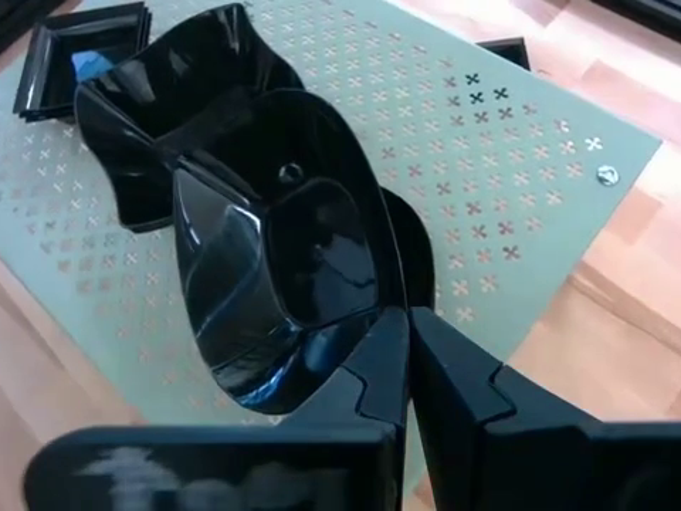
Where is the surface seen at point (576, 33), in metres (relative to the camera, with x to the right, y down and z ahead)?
(0.208, -0.195, 0.390)

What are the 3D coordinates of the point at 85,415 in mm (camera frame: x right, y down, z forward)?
(-192, 121, 363)

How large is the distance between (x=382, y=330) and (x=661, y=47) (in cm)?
42.7

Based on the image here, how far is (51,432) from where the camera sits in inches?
14.32

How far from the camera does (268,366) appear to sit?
0.433 feet

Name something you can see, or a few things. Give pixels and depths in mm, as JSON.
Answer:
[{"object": "green perforated mat", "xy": [518, 156], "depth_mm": 201}, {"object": "round black mini plate", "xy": [283, 263], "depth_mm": 133}]

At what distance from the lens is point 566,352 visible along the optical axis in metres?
0.30

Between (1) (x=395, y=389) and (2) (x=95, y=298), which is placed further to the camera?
(2) (x=95, y=298)

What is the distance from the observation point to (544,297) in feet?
0.58

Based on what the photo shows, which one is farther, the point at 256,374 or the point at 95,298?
the point at 95,298

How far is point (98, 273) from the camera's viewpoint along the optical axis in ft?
0.73

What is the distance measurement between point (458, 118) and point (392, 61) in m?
0.05

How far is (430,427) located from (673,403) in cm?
28.3

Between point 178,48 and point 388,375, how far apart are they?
0.20 meters

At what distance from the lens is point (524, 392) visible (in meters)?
0.07

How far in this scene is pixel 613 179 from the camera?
187 mm

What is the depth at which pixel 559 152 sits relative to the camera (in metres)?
0.20

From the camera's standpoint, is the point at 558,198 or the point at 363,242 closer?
the point at 363,242
